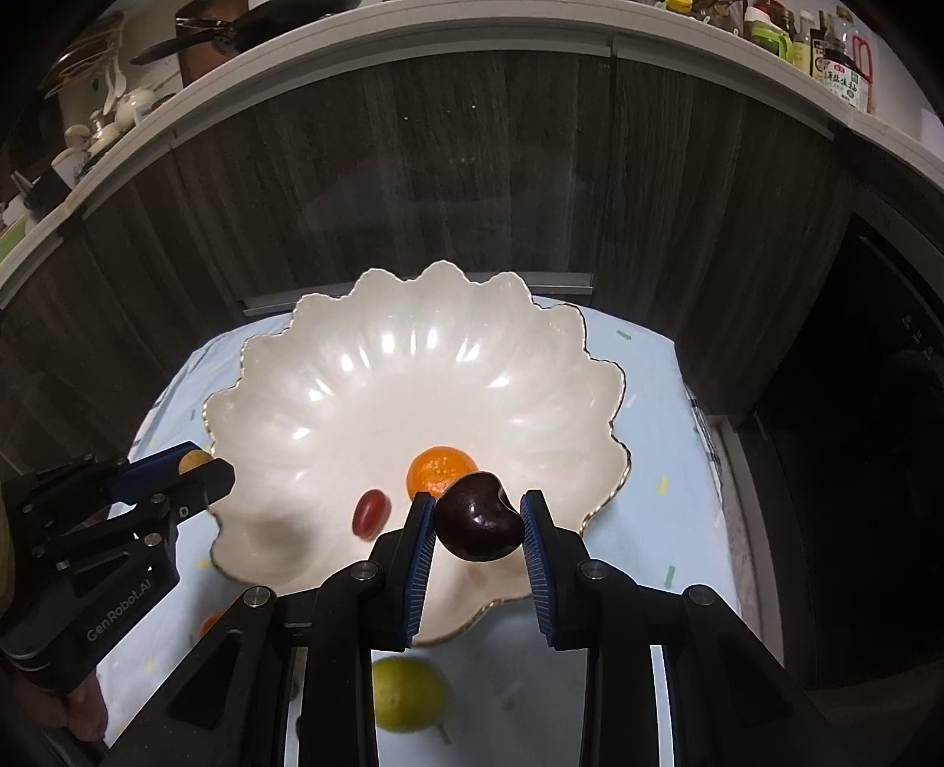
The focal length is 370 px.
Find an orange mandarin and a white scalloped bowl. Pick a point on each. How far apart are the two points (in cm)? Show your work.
Orange mandarin: at (439, 470), depth ≈ 20.8 cm
White scalloped bowl: at (412, 366), depth ≈ 30.4 cm
Gap in the image plane ≈ 7.8 cm
Depth gap = 30.4 - 20.8 = 9.6 cm
Straight-line distance = √(gap in the image plane² + depth gap²) = √(7.8² + 9.6²) = 12.4 cm
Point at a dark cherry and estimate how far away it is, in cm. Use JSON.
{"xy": [479, 524], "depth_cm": 10.6}
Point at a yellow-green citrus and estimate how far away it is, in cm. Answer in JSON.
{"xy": [407, 694], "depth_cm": 13.3}
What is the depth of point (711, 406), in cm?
68.8
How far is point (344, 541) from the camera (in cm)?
21.7
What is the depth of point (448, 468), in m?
0.21
